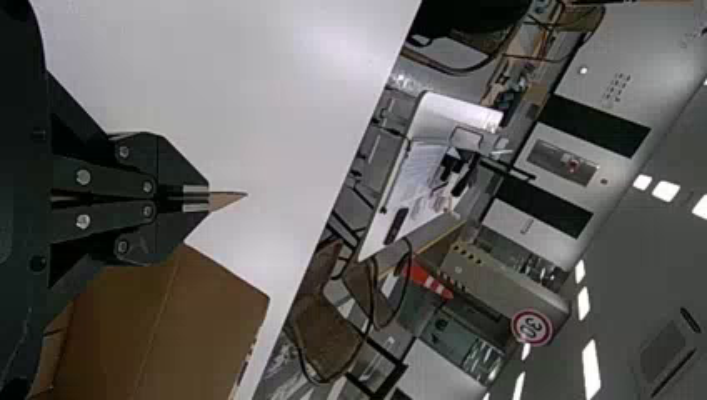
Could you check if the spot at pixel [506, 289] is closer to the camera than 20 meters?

yes

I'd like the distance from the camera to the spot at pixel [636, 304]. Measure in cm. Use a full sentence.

The spot at pixel [636, 304] has a depth from the camera of 447.8 centimeters.

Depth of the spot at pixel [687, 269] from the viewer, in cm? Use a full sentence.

The spot at pixel [687, 269] sits 383.5 centimeters from the camera.

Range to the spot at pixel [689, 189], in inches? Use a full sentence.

Along the camera's viewing axis, the spot at pixel [689, 189] is 197.7 inches out.

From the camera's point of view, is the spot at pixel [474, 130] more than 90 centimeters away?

yes

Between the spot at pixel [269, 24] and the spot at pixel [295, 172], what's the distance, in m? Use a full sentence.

distance from the spot at pixel [269, 24] to the spot at pixel [295, 172] is roughly 0.203 meters

